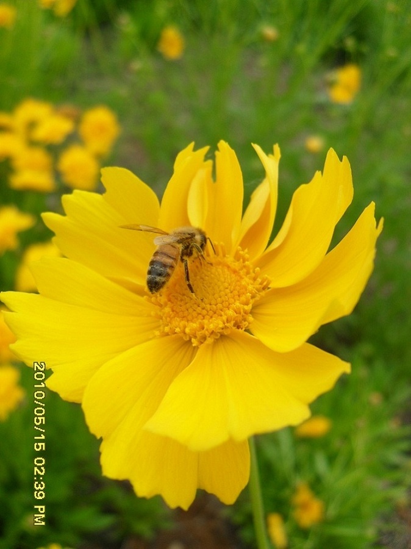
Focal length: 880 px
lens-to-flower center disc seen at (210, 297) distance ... 135 mm
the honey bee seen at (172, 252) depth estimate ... 138 mm
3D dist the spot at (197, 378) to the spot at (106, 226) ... 29 mm
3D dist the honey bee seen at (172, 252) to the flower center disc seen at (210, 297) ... 9 mm
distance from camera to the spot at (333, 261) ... 123 mm
